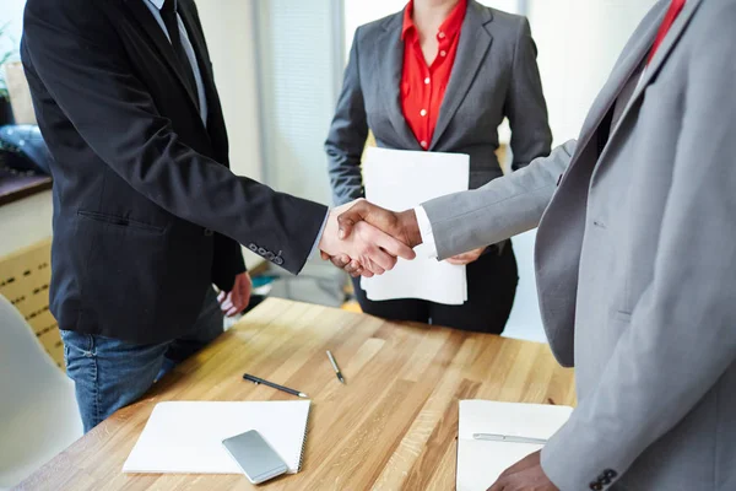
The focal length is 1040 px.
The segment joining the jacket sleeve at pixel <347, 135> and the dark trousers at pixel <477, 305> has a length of 49 centimetres.
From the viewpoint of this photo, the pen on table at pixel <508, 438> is 169 centimetres away.
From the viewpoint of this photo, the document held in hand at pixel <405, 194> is 203 centimetres away.
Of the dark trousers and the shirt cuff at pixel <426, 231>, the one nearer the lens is the shirt cuff.
